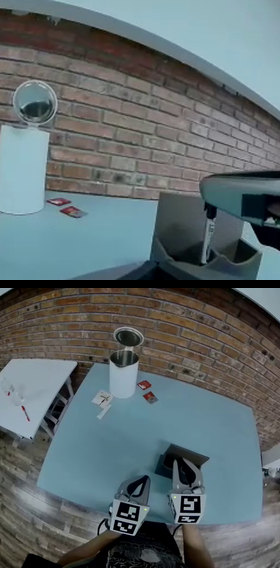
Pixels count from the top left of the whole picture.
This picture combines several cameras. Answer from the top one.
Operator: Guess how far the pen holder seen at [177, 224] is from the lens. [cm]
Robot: I'd estimate 20.9 cm.
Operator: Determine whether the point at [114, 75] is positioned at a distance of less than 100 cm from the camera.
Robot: yes
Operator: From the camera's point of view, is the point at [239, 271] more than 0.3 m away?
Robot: no
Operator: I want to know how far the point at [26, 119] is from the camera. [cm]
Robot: That's 49.7 cm.
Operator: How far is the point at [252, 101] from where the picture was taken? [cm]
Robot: 93.6 cm from the camera.
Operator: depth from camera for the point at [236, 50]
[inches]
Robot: It's roughly 30.9 in from the lens.
